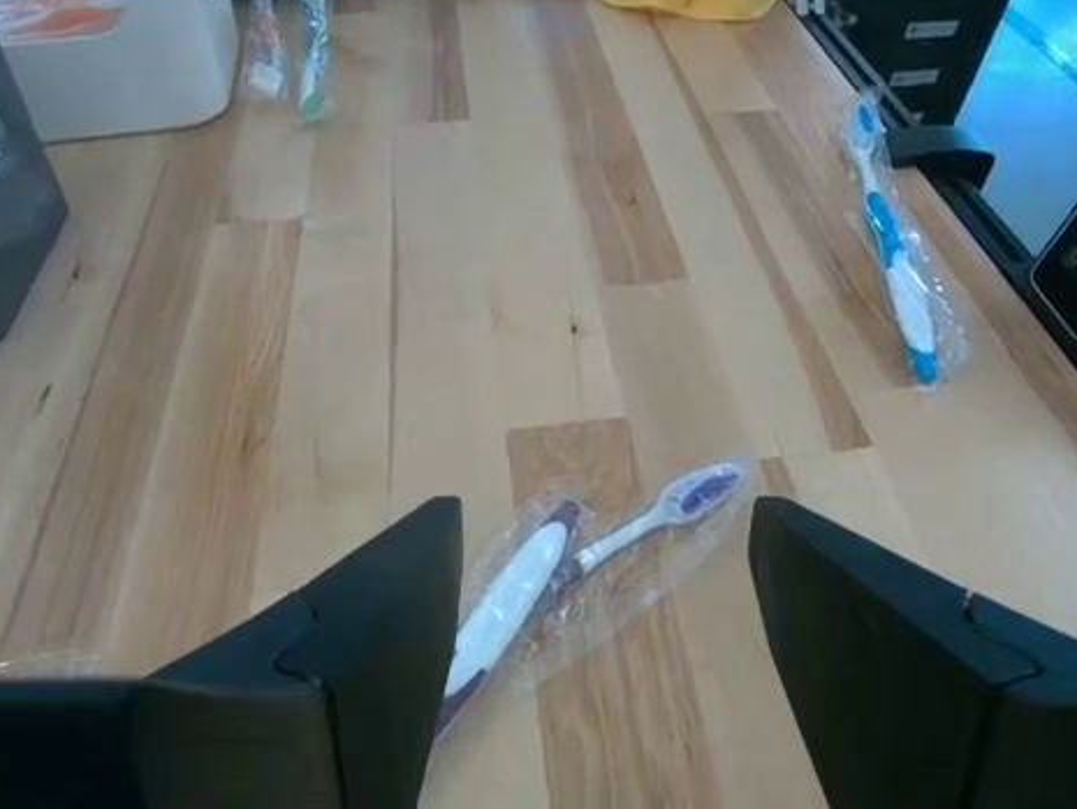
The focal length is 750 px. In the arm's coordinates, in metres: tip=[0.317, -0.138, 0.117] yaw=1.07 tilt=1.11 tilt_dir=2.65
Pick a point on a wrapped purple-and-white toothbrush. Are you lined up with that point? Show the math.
Wrapped purple-and-white toothbrush: pixel (559, 564)
Where the gripper would land if lowered vertically: (600, 793)
Offset right in the picture ≈ -0.010 m
Offset up in the picture ≈ 0.065 m
Picture right, in the arm's axes = (cos(yaw), sin(yaw)) = (cos(1.07), sin(1.07)) = (0.480, 0.877)
Picture up, in the arm's axes = (-sin(yaw), cos(yaw)) = (-0.877, 0.480)
Move = offset right · picture right + offset up · picture up = -0.010 · (0.480, 0.877) + 0.065 · (-0.877, 0.480) = (-0.062, 0.022) m
New position = tip + move = (0.317, -0.138) + (-0.062, 0.022) = (0.255, -0.116) m
Length of the move = √((-0.062)² + 0.022²) = 0.066 m
Lined up (within 0.02 m)? 0.066 ≥ 0.02, so no
